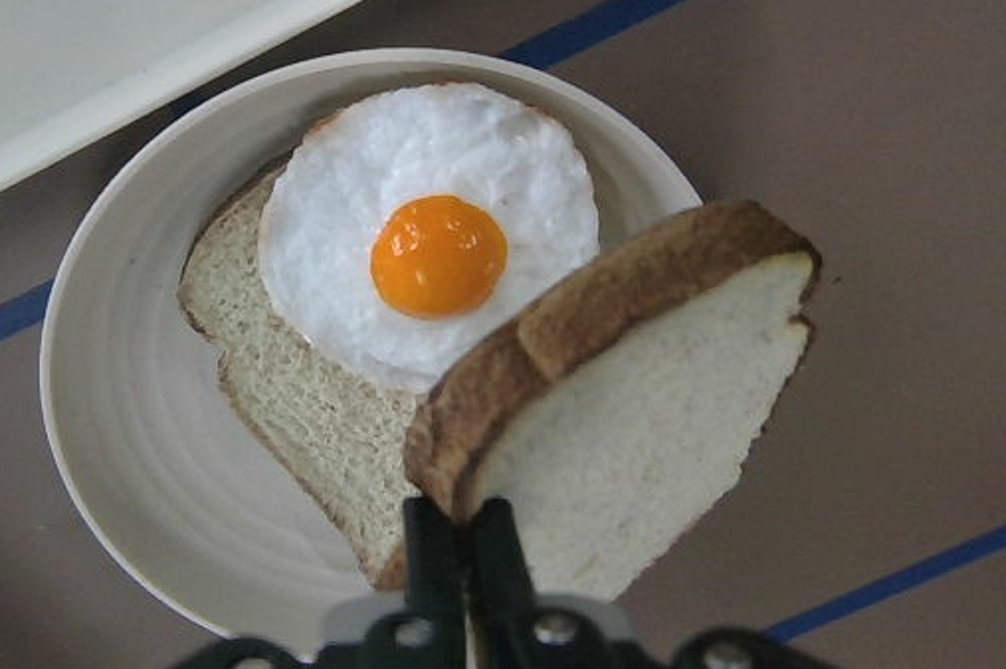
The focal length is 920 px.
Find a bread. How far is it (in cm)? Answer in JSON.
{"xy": [610, 412], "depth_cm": 15.5}
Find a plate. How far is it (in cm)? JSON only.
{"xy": [179, 491], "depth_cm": 28.5}
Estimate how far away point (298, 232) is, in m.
0.244
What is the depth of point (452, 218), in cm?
23.8
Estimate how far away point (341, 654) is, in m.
0.115
